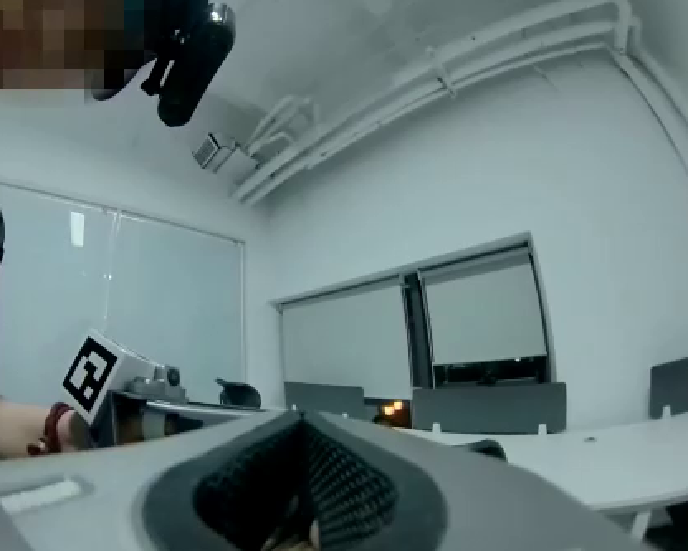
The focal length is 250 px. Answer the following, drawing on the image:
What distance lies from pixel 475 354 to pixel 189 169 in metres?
2.824

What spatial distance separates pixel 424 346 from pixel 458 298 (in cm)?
39.9

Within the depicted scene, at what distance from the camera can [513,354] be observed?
53.21 inches

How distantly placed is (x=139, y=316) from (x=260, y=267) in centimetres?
126.4

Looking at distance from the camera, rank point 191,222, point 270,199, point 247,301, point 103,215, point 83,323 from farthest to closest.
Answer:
1. point 270,199
2. point 247,301
3. point 191,222
4. point 103,215
5. point 83,323

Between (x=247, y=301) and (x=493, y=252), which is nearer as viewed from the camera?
(x=493, y=252)

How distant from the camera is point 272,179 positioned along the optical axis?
2256 mm

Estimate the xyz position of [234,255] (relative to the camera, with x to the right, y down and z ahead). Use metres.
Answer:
(-1.058, -0.201, 2.251)

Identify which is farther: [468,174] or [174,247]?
[174,247]

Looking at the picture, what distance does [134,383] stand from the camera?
15.6 cm

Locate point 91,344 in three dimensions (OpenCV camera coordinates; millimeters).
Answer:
(-215, 59, 145)

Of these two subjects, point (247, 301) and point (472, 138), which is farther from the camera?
point (247, 301)

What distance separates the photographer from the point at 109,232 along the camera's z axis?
136.8 cm

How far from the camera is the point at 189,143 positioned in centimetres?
206.1

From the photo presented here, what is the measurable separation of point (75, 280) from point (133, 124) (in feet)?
5.029

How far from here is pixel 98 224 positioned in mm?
1302

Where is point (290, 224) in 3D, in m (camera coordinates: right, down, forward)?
(-0.540, -0.529, 2.475)

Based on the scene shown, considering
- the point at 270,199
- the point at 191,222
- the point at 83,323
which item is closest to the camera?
the point at 83,323

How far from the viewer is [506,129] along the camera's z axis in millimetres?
1398

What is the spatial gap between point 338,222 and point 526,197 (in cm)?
137.6

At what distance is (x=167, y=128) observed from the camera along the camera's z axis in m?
1.881

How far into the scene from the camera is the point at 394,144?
1.895 m

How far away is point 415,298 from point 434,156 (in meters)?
1.021
